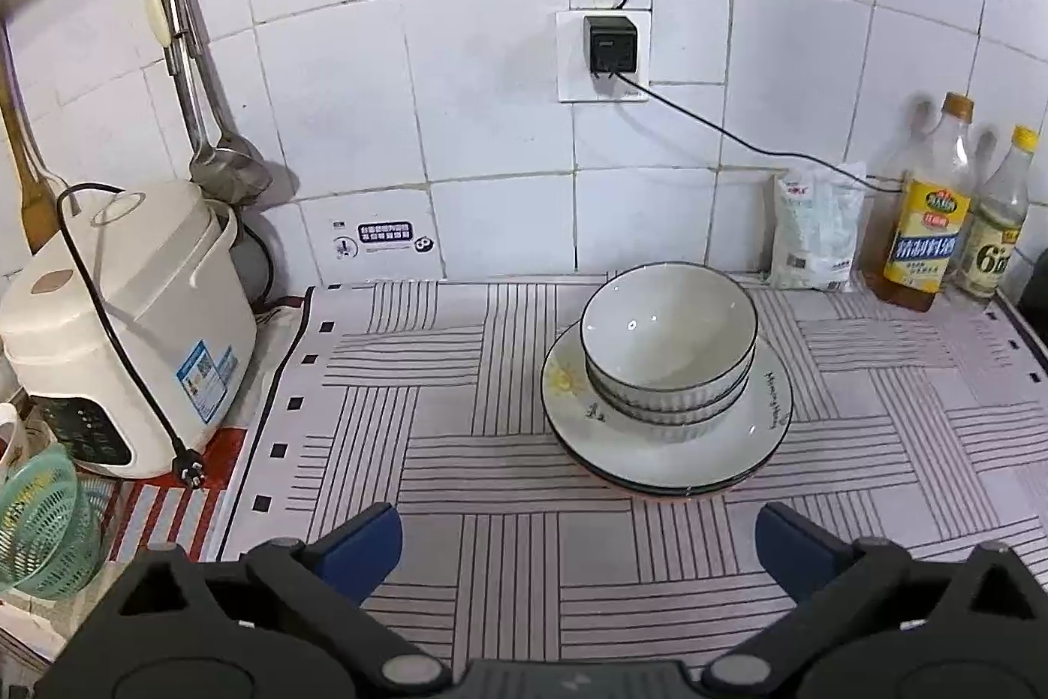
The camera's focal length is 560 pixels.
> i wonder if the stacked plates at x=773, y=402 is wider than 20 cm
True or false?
False
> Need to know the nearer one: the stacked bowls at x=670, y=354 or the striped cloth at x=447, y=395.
The stacked bowls
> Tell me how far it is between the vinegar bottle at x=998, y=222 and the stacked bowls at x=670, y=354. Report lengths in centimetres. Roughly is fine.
45 cm
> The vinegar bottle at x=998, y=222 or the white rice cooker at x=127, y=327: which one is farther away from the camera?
The vinegar bottle
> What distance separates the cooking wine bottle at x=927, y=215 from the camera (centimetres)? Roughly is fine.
49 cm
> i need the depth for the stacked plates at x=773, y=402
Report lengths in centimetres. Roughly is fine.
44 cm
